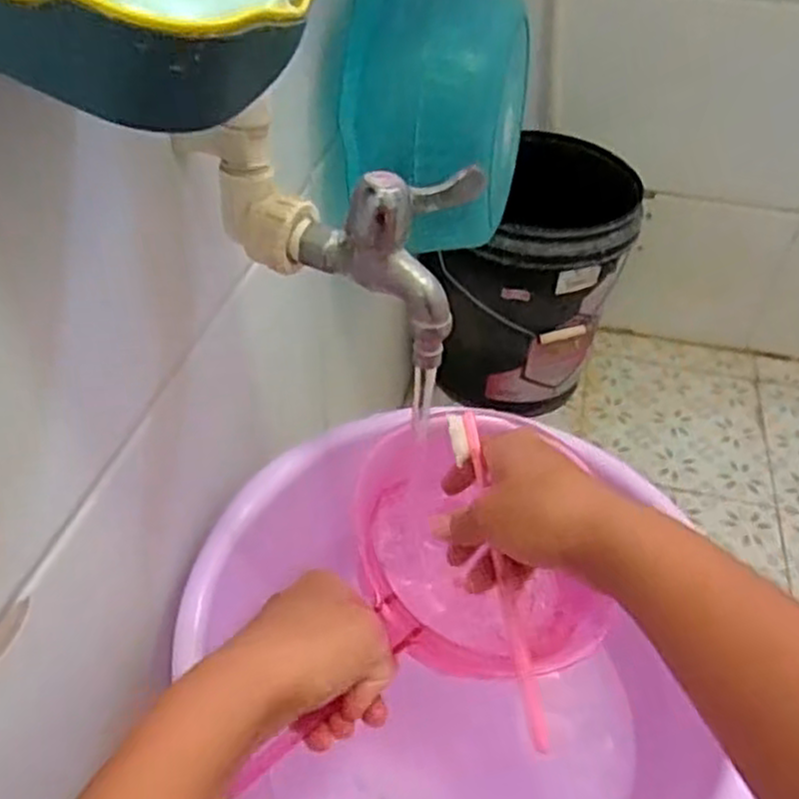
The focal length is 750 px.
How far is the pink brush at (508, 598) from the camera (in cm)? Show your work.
Opposite edges: (460, 415), (539, 751)
Real size across the view ≈ 18.1 cm
Size in pixels = sqrt((539 - 460)^2 + (751 - 415)^2) = 345 px
Depth = focal length * real size / size in pixels = 750 * 18.1 / 345 = 39.3 cm
